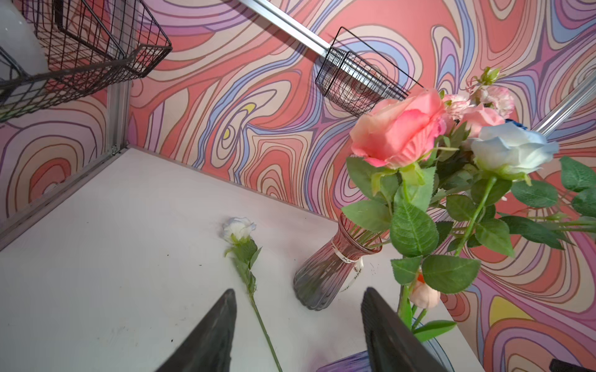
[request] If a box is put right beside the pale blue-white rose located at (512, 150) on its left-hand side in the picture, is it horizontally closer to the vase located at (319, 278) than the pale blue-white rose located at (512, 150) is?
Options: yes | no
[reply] yes
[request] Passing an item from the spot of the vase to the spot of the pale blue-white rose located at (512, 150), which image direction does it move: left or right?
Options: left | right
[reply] right
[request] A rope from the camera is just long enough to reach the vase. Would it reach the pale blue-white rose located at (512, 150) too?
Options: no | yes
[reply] yes
